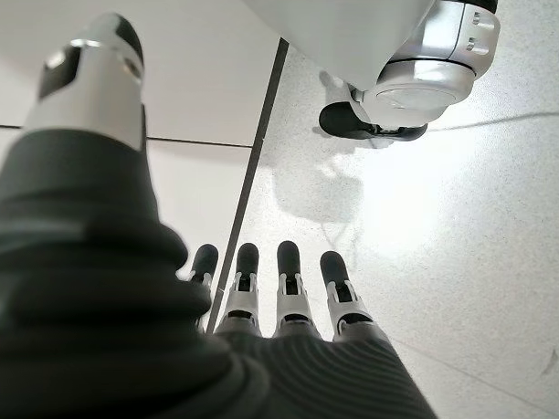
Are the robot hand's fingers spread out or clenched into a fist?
The fingers are extended and slightly spread, not clenched into a fist.
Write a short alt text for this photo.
Robot hand with dark fingertips above a pale floor
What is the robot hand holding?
Nothing, it's empty
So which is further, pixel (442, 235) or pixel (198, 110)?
pixel (442, 235)
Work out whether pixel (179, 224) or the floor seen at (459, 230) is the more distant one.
the floor seen at (459, 230)
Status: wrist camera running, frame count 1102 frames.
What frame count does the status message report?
1102 frames
